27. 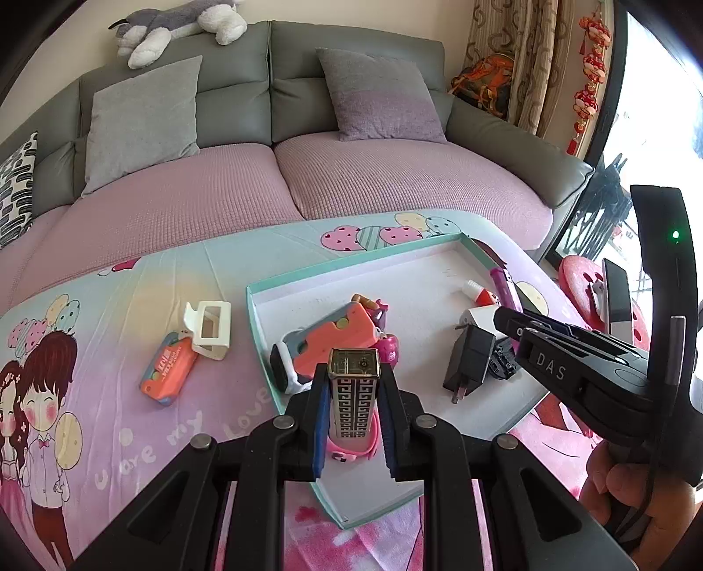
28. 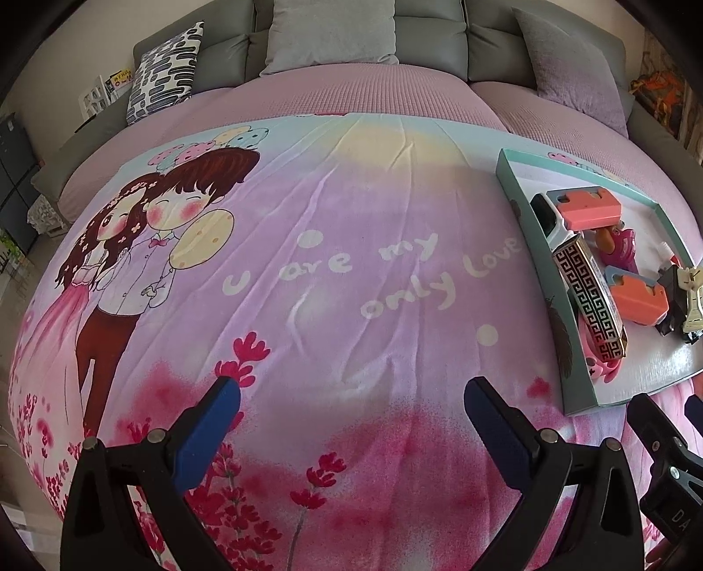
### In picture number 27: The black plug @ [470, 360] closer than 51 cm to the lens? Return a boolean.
true

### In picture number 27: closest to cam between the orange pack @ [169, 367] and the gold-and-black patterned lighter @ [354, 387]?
Looks like the gold-and-black patterned lighter.

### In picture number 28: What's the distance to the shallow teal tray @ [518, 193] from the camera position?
The camera is 17.1 cm from the shallow teal tray @ [518, 193].

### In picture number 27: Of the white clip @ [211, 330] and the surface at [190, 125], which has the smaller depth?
I'd say the white clip @ [211, 330].

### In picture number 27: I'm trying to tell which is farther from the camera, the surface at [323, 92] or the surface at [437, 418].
The surface at [323, 92] is further.

